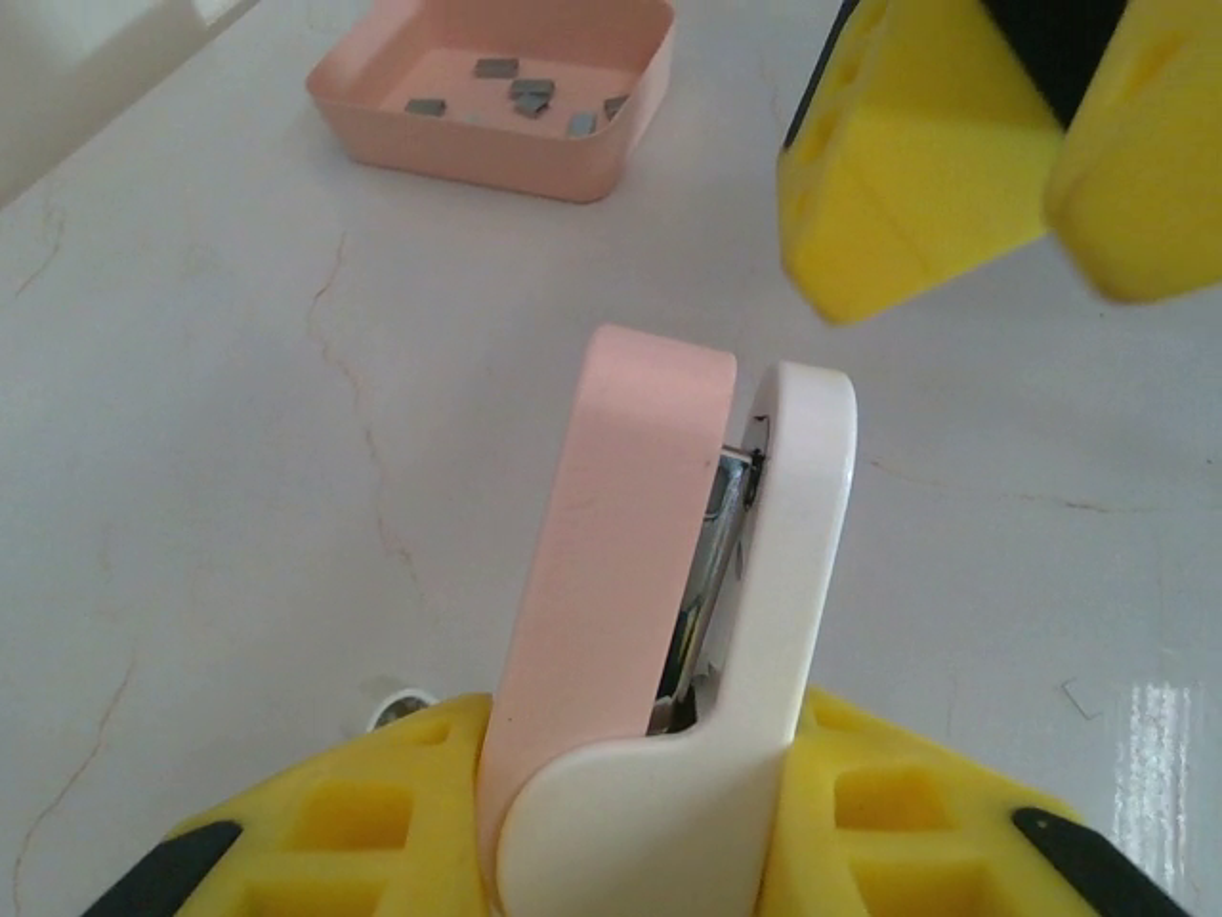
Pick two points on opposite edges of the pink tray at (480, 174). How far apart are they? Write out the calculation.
Real size ≈ 18.7 cm
Opposite edges: (314, 101), (659, 101)
Size in pixels = 659 − 314 = 345 px
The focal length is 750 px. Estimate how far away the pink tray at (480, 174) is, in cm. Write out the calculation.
Distance = focal length × real size / size in pixels = 750 × 18.7 / 345 = 40.7 cm
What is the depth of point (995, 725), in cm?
24.3
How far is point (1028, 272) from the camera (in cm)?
34.4
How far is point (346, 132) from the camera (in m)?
0.411
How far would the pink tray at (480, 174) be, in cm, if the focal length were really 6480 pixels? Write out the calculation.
Distance = focal length × real size / size in pixels = 6480 × 18.7 / 345 = 351.2 cm
